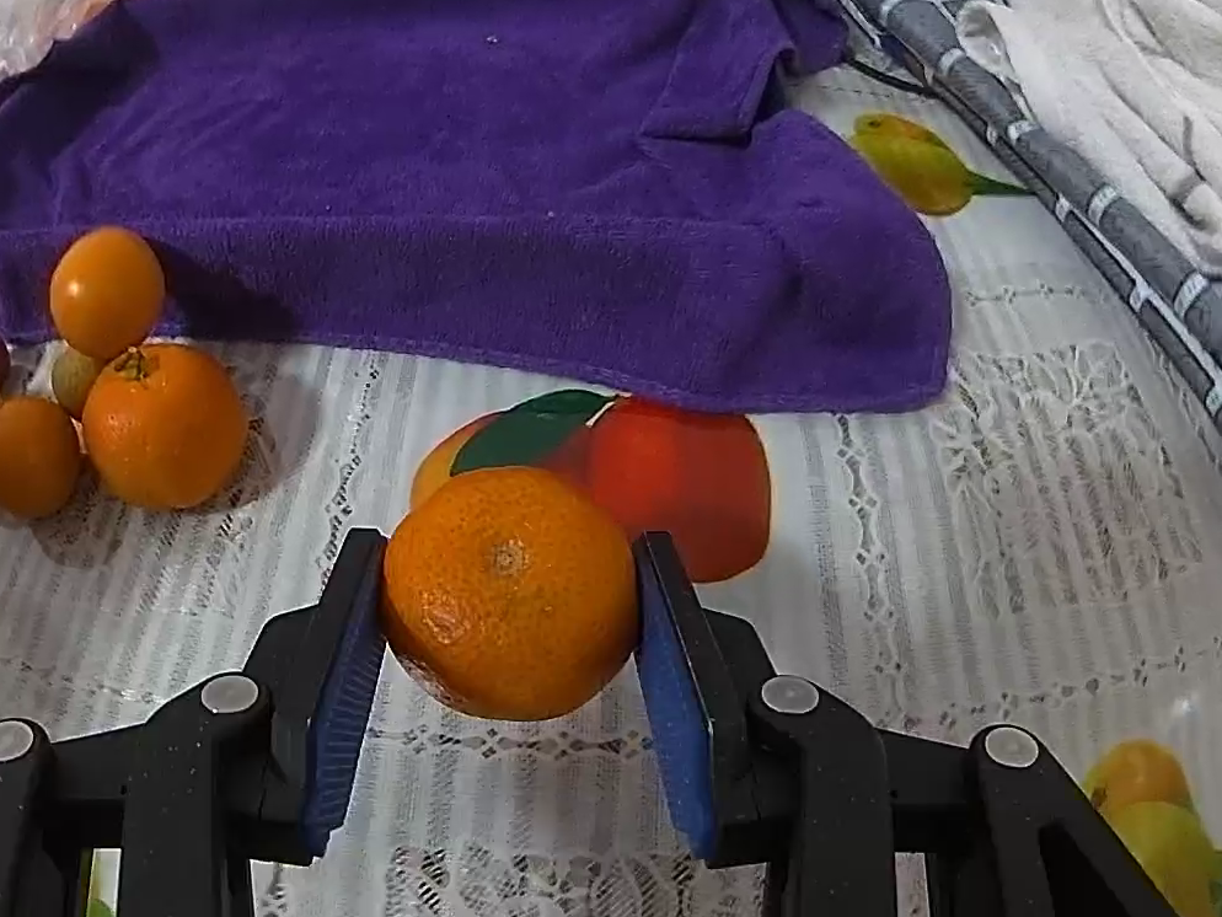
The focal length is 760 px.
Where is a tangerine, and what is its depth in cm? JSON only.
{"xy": [510, 584], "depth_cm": 9.5}
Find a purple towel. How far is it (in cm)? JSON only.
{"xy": [504, 156], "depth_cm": 24.9}
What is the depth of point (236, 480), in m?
0.18
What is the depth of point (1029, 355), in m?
0.18
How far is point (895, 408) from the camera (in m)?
0.17
